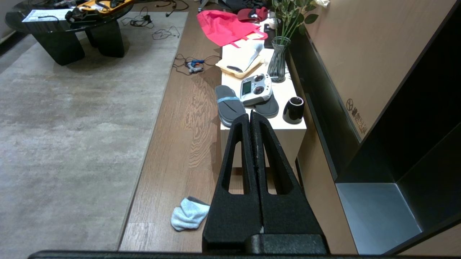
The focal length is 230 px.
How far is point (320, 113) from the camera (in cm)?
107.7
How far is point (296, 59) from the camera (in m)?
1.378
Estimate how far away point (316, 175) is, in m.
1.044
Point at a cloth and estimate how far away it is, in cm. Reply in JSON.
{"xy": [189, 213], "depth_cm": 110.6}
